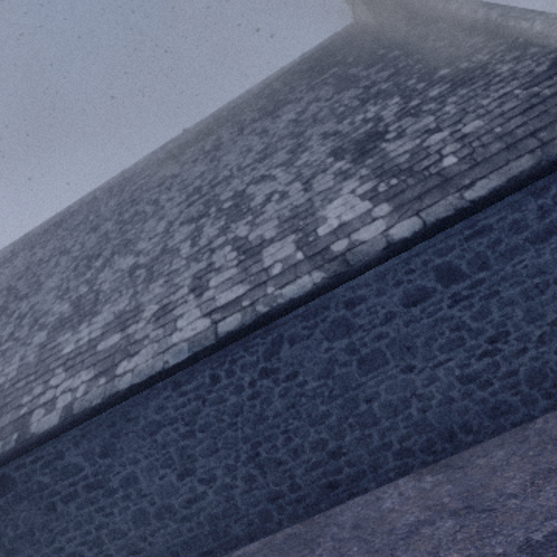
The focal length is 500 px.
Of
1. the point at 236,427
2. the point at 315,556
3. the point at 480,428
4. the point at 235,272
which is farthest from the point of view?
the point at 235,272

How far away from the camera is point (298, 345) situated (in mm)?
7924

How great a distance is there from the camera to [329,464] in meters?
7.89

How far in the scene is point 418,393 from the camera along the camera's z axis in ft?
25.1

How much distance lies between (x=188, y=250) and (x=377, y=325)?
423cm

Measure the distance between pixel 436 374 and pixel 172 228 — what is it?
6.21 metres

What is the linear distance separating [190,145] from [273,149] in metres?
3.99

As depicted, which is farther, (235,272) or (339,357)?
(235,272)

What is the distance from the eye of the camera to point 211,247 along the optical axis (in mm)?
9744

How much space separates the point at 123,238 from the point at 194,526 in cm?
655

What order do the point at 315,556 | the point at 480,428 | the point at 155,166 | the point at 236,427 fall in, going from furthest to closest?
the point at 155,166 > the point at 236,427 > the point at 480,428 > the point at 315,556

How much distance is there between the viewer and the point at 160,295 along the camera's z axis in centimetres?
951

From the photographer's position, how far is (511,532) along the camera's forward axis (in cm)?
532

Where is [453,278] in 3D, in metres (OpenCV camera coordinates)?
(2.46, -0.06, 7.54)

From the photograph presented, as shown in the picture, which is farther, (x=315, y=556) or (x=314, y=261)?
(x=314, y=261)

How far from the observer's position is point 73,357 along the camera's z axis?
376 inches

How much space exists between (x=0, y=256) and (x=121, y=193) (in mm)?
5299

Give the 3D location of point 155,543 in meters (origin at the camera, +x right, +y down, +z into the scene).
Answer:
(-2.00, 4.14, 8.37)

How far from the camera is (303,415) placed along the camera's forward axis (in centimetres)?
793

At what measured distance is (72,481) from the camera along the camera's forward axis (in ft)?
28.2

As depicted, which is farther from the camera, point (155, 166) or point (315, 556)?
point (155, 166)

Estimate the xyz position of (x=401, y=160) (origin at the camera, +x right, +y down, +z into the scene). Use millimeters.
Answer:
(2075, -2073, 8669)

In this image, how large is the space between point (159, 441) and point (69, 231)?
849cm
